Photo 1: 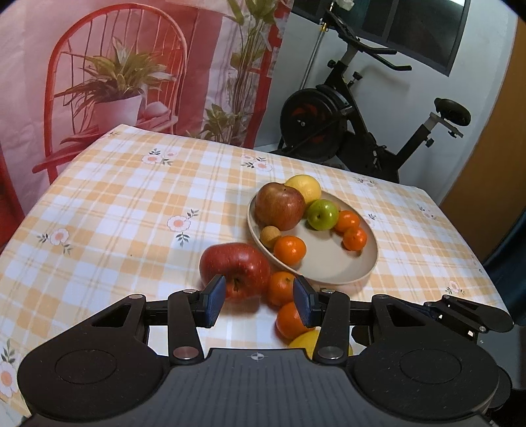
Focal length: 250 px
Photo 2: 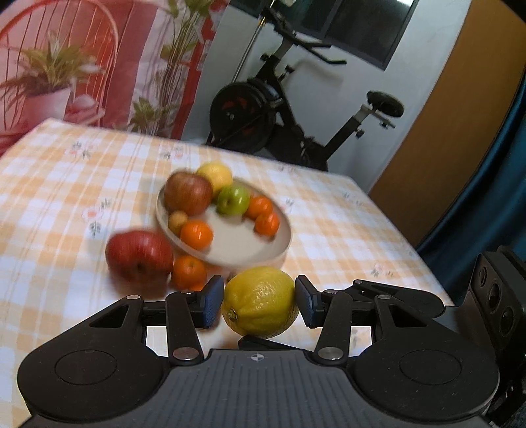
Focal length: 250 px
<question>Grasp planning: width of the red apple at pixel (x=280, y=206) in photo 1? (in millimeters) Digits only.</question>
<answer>66</answer>
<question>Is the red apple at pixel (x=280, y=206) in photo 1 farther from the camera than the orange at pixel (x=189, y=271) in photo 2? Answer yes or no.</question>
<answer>Yes.</answer>
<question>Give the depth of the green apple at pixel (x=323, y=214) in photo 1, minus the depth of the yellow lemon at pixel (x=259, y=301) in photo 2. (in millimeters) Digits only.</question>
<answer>194</answer>
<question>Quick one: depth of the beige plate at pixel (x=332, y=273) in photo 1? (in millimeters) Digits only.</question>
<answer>303</answer>
